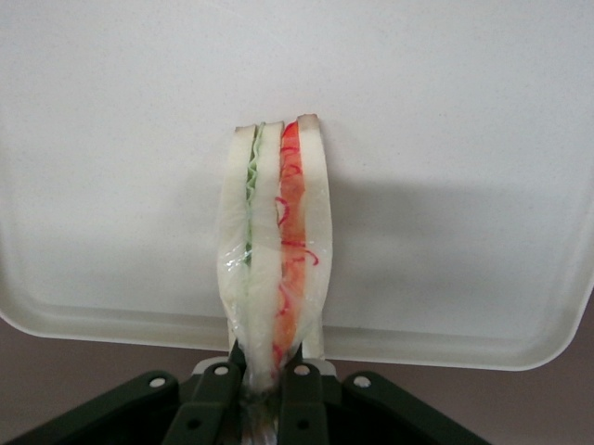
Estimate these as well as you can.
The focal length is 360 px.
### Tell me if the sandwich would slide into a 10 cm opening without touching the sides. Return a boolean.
True

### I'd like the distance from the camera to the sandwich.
~14.3 cm.

